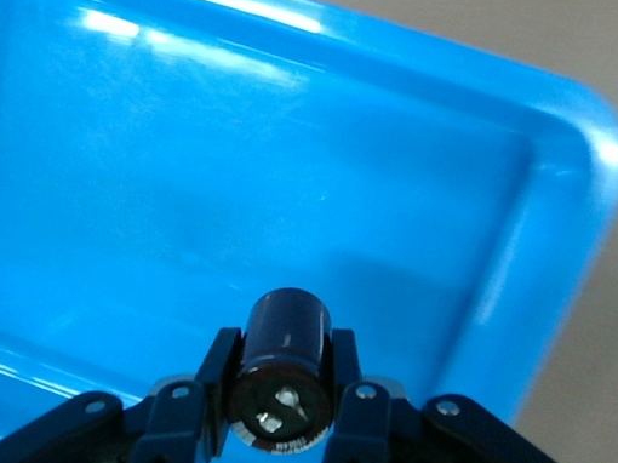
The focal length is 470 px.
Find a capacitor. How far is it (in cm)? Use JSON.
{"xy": [279, 407], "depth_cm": 12.8}
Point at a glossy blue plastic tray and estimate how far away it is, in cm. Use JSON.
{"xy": [169, 141], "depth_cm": 22.7}
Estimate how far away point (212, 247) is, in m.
0.238
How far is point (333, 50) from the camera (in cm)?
18.9
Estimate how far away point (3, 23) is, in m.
0.222
